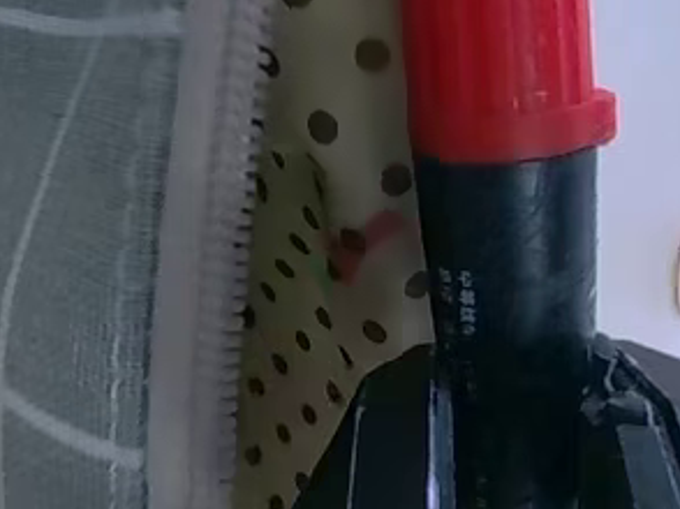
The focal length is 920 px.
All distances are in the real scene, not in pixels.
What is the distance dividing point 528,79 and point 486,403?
3.1cm

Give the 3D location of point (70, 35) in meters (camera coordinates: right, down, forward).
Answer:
(-0.027, -0.022, 0.095)

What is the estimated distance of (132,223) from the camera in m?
0.090

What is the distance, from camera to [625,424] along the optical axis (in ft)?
0.250

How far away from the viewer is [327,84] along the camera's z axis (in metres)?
0.096

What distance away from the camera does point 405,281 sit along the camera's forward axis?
0.100 metres

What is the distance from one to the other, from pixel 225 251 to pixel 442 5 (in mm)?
31

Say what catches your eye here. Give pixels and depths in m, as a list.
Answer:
- red cap (486, 82): 0.082 m

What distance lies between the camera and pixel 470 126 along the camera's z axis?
83 millimetres

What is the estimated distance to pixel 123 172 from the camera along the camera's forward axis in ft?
0.294

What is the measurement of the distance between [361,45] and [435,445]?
4.1cm

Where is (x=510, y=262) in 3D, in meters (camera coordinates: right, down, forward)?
(0.016, 0.001, 0.085)

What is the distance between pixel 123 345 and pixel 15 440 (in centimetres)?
2.9

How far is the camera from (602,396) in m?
0.086

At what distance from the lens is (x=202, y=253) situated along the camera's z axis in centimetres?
8.8
